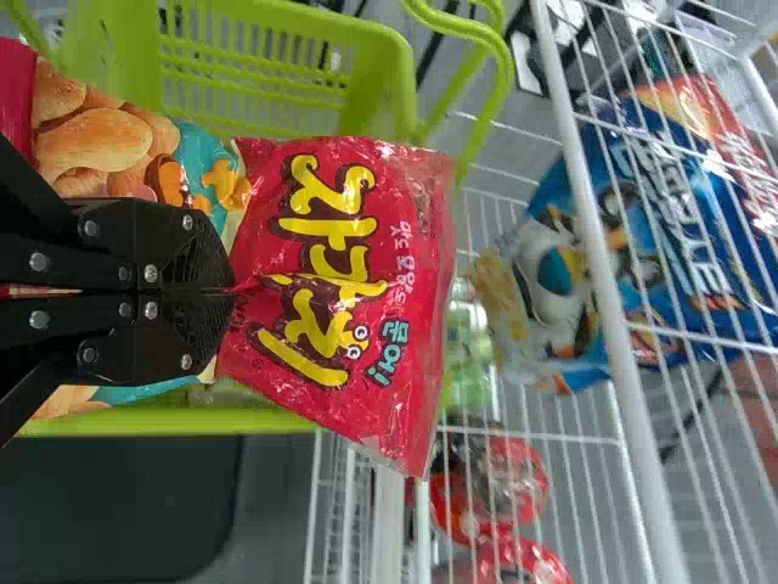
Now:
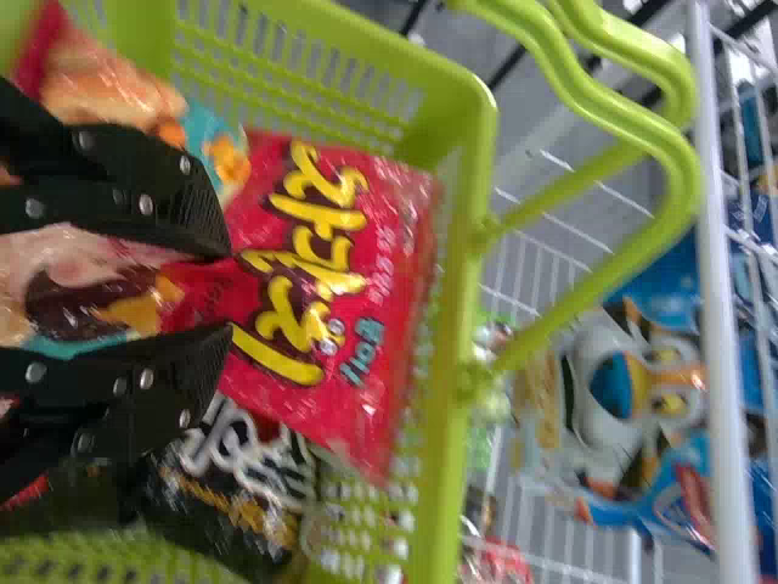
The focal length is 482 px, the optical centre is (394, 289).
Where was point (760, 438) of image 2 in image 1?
[659, 270]
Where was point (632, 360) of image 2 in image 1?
[563, 249]
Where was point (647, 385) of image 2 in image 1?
[577, 262]
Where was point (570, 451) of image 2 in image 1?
[536, 334]
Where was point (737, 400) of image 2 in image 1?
[595, 210]
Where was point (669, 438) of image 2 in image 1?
[600, 294]
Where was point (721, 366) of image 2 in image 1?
[582, 194]
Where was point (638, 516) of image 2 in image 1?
[598, 365]
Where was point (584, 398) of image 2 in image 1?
[535, 289]
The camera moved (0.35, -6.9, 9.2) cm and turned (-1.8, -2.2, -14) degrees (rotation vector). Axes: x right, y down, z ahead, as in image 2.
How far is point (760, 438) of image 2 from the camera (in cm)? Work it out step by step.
Same point in image 1: (659, 270)
Lens distortion: small
With the camera's turn undone = (659, 270) rotated by (1.8, 2.2, 14) degrees = (682, 323)
Disparity in y = 323 - 438 = -115 px
Pixels from centre = 323 - 289 = 34 px
Depth = (focal length * move down - pixels from centre * move ahead) / disparity = (482 * (-6.9) - 34 * 9.2) / (-115) = (-3325.8 - 312.8) / (-115) = -3638.6 / (-115) = 31.6 cm
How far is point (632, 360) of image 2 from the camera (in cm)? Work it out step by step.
Same point in image 1: (563, 249)
Lens distortion: small
With the camera's turn undone = (563, 249) rotated by (1.8, 2.2, 14) degrees = (591, 278)
Disparity in y = 278 - 360 = -82 px
Pixels from centre = 278 - 289 = -11 px
Depth = (focal length * move down - pixels from centre * move ahead) / disparity = (482 * (-6.9) - (-11) * 9.2) / (-82) = (-3325.8 - (-101.2)) / (-82) = -3224.6 / (-82) = 39.3 cm
